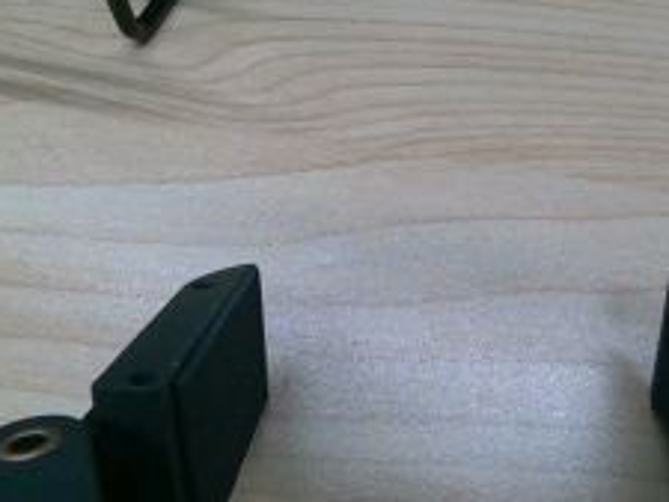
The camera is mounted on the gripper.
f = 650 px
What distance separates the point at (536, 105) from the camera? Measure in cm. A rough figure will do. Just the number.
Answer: 13
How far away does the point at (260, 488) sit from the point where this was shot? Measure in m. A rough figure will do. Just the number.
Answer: 0.10
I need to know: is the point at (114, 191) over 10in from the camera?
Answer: No
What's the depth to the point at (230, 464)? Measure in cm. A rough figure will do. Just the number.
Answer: 8
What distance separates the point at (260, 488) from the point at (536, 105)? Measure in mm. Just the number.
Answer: 94
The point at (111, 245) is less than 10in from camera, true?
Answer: Yes
